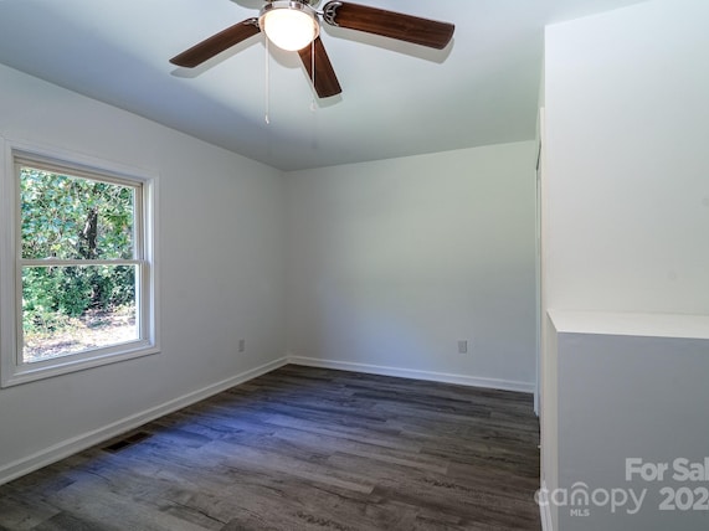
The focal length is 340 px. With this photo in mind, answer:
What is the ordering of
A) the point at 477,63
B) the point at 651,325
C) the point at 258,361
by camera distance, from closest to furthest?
1. the point at 651,325
2. the point at 477,63
3. the point at 258,361

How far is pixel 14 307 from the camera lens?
2134 mm

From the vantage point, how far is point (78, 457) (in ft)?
7.62

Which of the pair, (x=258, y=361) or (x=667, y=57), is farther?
(x=258, y=361)

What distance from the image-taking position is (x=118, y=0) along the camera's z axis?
155 cm

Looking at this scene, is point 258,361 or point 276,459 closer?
point 276,459

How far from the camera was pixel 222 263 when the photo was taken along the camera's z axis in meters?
3.62

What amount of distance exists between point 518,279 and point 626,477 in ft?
8.12

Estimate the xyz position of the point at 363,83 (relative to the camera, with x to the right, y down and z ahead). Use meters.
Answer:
(0.06, -1.20, 2.26)

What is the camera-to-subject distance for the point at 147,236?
295cm

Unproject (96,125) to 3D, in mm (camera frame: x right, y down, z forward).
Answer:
(-1895, -1027, 2525)

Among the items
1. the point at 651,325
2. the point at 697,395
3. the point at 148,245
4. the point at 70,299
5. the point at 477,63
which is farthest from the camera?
the point at 148,245

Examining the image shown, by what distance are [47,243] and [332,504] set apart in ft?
8.20

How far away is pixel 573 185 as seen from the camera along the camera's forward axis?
1632mm

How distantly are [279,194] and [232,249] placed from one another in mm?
1130

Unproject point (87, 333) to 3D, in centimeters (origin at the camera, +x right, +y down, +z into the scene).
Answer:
(-200, 51, 258)

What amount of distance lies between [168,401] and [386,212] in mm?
2903

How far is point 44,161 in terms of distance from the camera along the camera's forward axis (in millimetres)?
2321

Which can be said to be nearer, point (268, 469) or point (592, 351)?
point (592, 351)

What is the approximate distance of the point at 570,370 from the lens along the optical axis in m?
1.21

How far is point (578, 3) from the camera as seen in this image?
5.06ft

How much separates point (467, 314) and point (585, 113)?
2399mm

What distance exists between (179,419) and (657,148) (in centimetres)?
362
